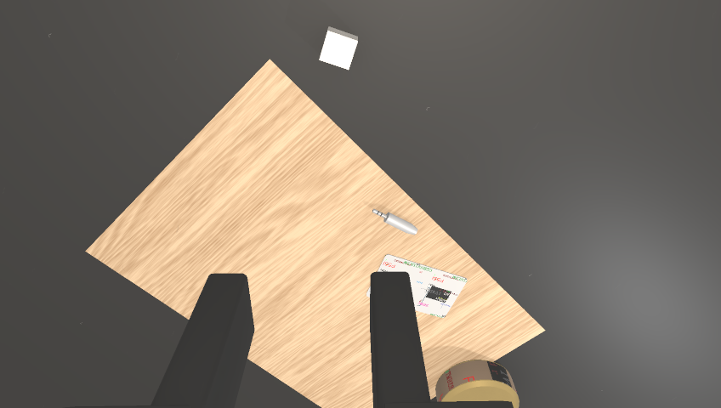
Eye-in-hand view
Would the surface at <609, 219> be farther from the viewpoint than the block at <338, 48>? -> Yep.
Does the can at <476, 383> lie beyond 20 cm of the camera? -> Yep.
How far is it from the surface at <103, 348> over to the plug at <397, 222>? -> 34.0 cm.
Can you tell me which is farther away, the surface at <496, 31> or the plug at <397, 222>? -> The plug at <397, 222>.
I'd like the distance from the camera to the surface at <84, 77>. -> 36.5 cm.
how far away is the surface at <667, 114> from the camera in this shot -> 38.8 cm.
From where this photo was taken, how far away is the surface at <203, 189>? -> 41.3 cm.
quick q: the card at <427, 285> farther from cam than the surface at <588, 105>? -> Yep.
